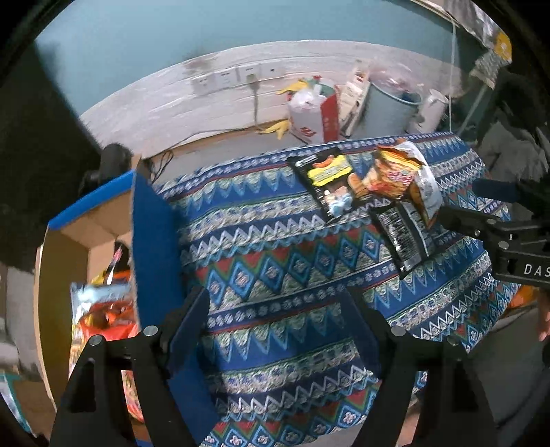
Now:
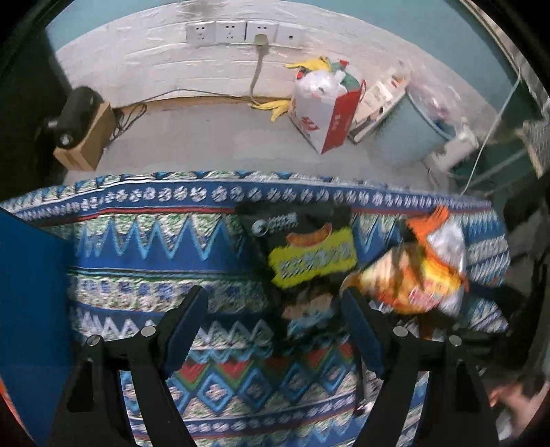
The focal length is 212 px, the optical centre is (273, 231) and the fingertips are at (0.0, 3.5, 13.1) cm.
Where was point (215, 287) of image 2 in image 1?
[284, 202]
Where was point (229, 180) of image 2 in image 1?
[277, 152]
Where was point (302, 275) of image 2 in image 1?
[327, 179]
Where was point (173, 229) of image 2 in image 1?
[255, 179]
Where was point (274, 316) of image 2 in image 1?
[321, 211]
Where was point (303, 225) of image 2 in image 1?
[320, 159]
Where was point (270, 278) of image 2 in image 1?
[312, 183]
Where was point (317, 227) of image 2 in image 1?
[326, 158]
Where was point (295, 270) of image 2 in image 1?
[323, 177]
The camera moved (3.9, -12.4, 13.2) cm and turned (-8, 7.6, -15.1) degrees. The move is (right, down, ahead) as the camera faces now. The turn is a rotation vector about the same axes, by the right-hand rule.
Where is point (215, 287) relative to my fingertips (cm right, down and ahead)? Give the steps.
In image 1: (284, 202)
Lens distortion: small
With the camera's turn undone = (284, 202) rotated by (8, -7.6, 15.1) degrees = (267, 172)
Disparity in y = 172 − 287 = -115 px
Pixels from centre = 172 − 231 = -59 px
Depth = (focal length × move down − pixels from centre × move ahead) ÷ disparity = (212 × (-12.4) − (-59) × 13.2) ÷ (-115) = (-2628.8 − (-778.8)) ÷ (-115) = -1850 ÷ (-115) = 16.1 cm
Right of the camera ≈ -4.7 cm
Down from the camera ≈ 4.4 cm
From the fingertips = (right, down, depth) − fingertips = (-4.7, 4.4, 16.1) − (0.0, 3.5, 13.1) = (-4.7, 0.9, 3.0) cm
Is that point where the fingertips would close? no
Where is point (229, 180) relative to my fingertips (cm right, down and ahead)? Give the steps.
In image 1: (277, 152)
Lens distortion: too large to triangulate
Depth by eye ≈ 16.1 cm
Right of the camera ≈ -3.5 cm
Down from the camera ≈ -4.1 cm
From the fingertips = (right, down, depth) − fingertips = (-3.5, -4.1, 16.1) − (0.0, 3.5, 13.1) = (-3.5, -7.6, 3.0) cm
Is that point where the fingertips would close? no
